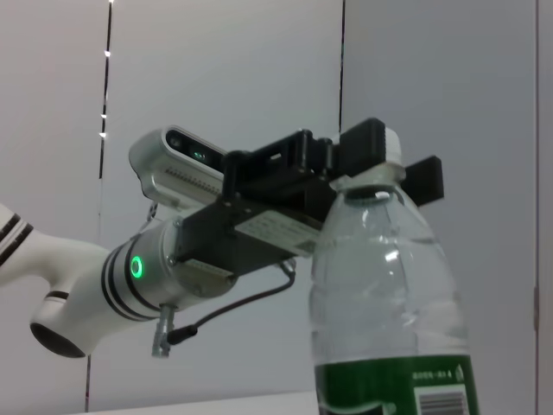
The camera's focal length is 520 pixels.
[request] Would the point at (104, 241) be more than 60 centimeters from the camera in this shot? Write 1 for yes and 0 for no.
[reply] 1
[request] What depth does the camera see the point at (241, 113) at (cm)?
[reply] Roughly 87.6 centimeters.
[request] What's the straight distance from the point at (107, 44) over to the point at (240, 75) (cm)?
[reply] 21.1 centimeters or so.
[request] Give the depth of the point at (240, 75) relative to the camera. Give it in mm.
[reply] Around 877 millimeters.
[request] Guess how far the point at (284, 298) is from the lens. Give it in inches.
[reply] Approximately 35.2 inches.
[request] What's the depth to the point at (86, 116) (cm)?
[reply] The camera is 78.7 centimeters from the point at (86, 116).
